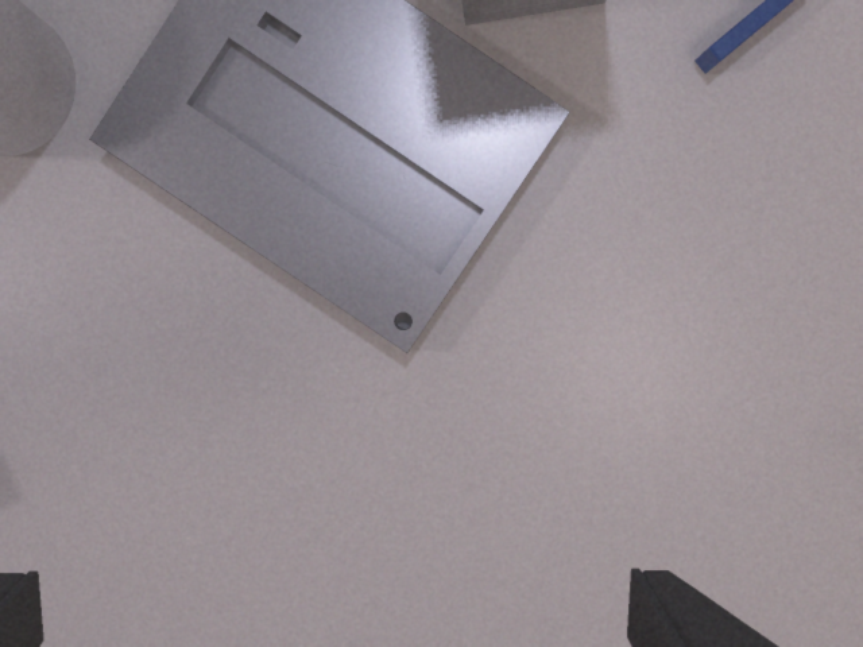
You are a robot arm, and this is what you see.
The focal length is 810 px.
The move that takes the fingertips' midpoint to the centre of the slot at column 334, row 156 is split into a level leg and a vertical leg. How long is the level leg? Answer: about 11.1 cm
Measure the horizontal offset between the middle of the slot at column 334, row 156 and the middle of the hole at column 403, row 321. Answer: about 7.7 cm
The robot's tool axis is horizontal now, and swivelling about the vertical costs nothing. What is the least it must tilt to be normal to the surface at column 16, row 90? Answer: about 3°
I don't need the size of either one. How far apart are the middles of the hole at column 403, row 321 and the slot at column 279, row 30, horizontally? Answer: about 13.6 cm
